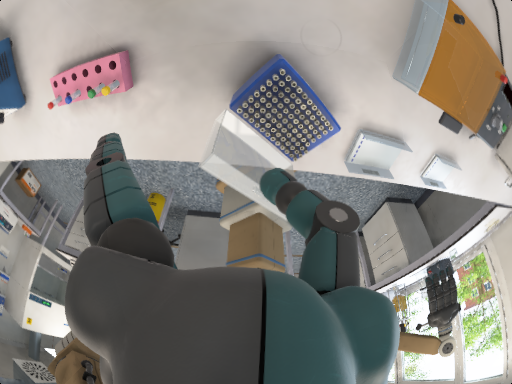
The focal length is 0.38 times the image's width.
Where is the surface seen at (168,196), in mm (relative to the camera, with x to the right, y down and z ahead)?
(-806, 41, 1647)

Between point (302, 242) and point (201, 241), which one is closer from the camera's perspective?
point (201, 241)

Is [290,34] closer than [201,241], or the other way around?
[290,34]

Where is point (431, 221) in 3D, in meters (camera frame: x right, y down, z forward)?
(2.049, 0.344, 1.563)

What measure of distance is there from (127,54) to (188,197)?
174.8cm

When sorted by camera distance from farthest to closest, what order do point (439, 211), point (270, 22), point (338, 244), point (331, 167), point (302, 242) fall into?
point (302, 242), point (439, 211), point (331, 167), point (270, 22), point (338, 244)

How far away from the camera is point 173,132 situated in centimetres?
27.3

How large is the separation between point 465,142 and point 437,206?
6.699 feet

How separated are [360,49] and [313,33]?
65 mm

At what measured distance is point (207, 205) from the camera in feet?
6.294

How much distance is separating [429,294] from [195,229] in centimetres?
185.9

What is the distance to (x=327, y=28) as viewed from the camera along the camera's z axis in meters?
0.156

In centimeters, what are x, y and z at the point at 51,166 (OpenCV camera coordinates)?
(-259.8, -32.4, 142.6)

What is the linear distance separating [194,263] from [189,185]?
28.13 inches

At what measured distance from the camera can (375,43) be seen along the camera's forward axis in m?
0.158

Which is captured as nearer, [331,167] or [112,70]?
[112,70]

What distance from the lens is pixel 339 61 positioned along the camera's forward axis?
0.187m

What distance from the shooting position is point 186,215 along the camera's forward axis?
6.288 ft

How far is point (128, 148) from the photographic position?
0.291m

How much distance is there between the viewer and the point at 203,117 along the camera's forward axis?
25.6 centimetres

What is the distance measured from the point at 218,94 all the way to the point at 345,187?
1712 mm

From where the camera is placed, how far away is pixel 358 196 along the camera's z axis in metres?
1.784

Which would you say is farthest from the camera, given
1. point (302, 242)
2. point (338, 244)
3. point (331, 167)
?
point (302, 242)
